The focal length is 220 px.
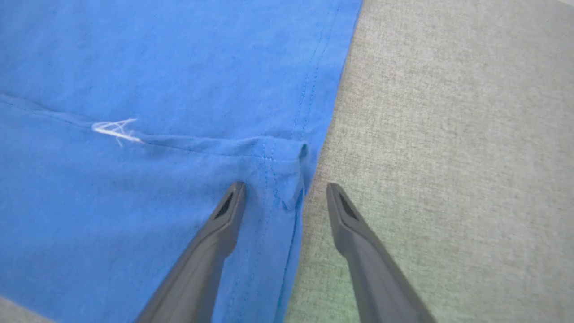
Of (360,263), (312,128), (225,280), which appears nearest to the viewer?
(360,263)

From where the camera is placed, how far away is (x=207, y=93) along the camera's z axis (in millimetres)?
116

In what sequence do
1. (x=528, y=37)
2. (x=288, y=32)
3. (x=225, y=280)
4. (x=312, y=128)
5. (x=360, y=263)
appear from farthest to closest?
(x=528, y=37) > (x=288, y=32) > (x=312, y=128) > (x=225, y=280) > (x=360, y=263)

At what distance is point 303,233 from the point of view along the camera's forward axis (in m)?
0.103

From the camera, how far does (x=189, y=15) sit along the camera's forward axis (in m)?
0.131

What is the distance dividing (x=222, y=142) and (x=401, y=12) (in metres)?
0.156

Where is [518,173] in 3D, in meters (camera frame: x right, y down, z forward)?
(0.131, 0.007, 0.119)

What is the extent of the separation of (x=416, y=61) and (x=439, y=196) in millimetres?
86

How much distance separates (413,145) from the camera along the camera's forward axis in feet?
0.389

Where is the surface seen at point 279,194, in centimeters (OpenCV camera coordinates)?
(-0.3, 1.6, 10.2)

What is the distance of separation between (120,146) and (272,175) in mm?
73

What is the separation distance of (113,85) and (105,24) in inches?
1.79

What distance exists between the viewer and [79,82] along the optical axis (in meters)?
0.113

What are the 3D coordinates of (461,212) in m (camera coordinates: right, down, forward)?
(0.089, 0.026, 0.110)

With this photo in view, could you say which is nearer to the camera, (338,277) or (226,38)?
(338,277)

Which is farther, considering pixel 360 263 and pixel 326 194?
pixel 326 194

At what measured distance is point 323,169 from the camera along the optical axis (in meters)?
0.111

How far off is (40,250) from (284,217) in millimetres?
105

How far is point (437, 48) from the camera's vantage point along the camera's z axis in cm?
14.3

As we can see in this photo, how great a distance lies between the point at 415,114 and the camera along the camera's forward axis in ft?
0.409

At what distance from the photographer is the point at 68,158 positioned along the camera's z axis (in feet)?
0.327

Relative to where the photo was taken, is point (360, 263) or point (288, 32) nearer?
point (360, 263)

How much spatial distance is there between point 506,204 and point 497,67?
95 mm
